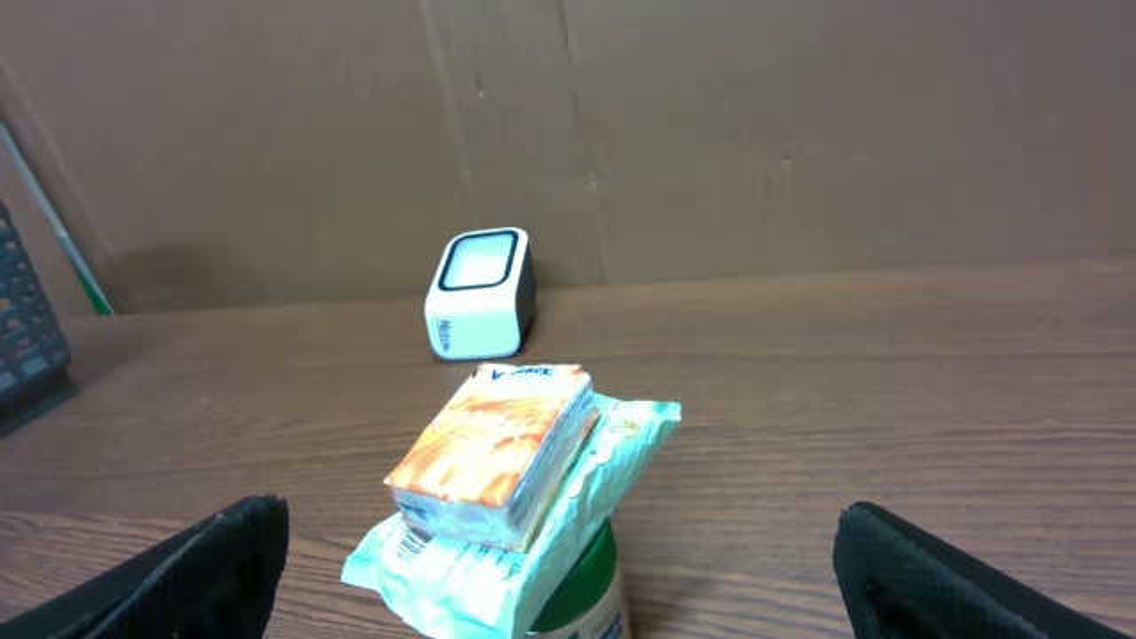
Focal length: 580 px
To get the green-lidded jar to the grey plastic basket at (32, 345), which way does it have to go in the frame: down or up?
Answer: up
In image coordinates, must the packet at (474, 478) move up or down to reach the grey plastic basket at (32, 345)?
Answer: up
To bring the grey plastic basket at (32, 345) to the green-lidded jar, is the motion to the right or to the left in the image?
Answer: right
